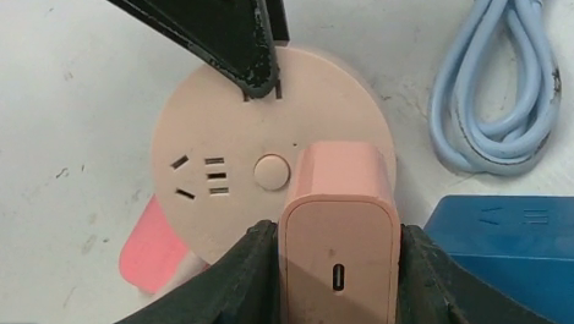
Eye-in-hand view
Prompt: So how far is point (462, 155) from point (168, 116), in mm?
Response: 129

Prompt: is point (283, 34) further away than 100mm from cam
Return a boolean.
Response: True

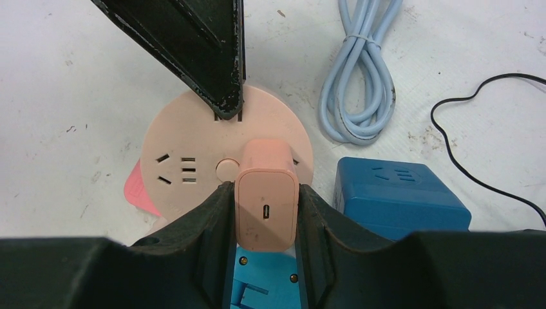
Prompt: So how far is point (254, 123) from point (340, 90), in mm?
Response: 103

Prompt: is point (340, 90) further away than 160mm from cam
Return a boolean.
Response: True

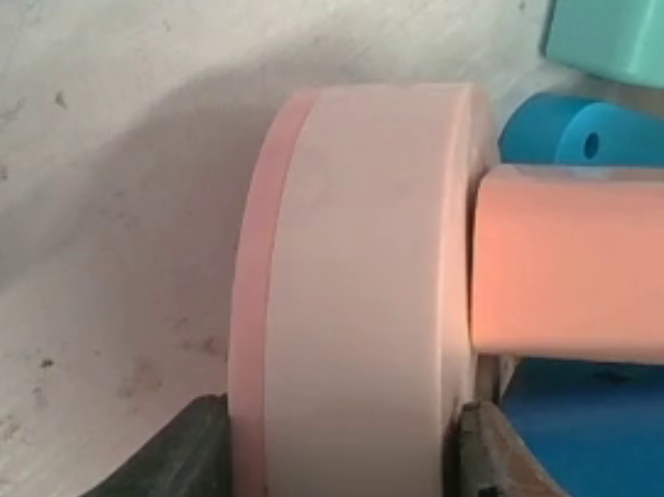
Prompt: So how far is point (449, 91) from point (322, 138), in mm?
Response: 21

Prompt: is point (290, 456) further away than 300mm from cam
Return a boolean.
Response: False

